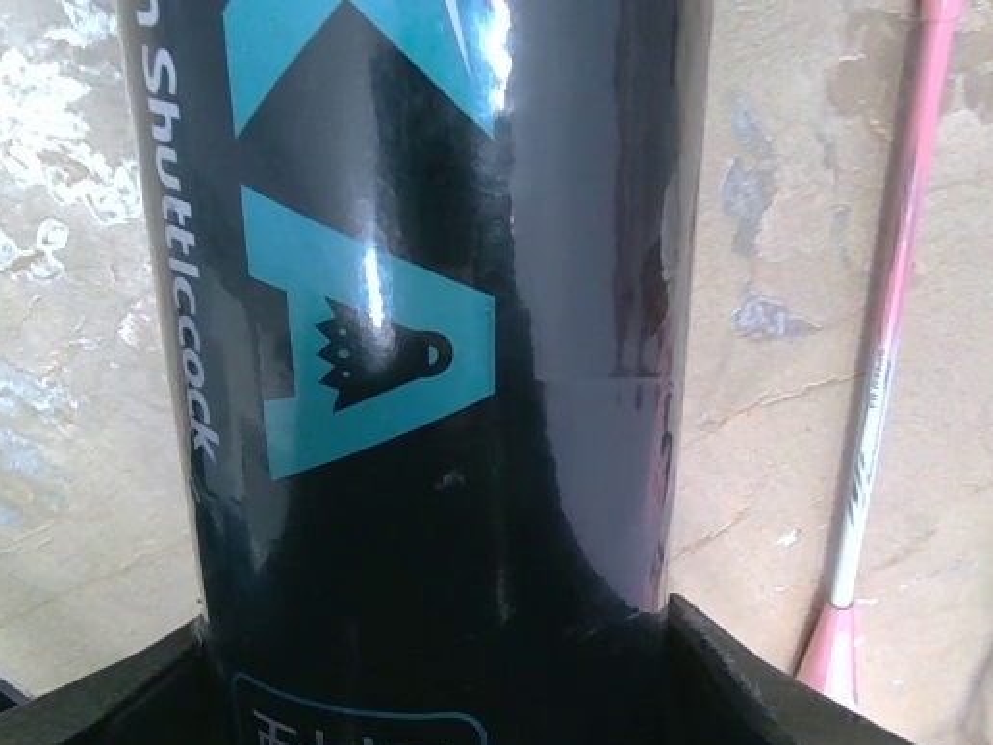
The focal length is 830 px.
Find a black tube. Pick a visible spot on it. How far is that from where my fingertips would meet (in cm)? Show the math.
Where the fingertips would meet: pixel (469, 610), depth: about 14.8 cm
Black tube: pixel (418, 158), depth: about 8.0 cm
Ahead = object depth - fingertip depth = 8.0 - 14.8 = -6.8 cm
Right of the fingertips: about -0.1 cm
Down from the fingertips: about -5.5 cm
Total distance = sqrt(ahead^2 + right^2 + down^2) = sqrt((-6.8)^2 + (-0.1)^2 + (-5.5)^2) = 8.7 cm
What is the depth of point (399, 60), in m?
0.077
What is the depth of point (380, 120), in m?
0.079
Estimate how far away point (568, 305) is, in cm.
8.9
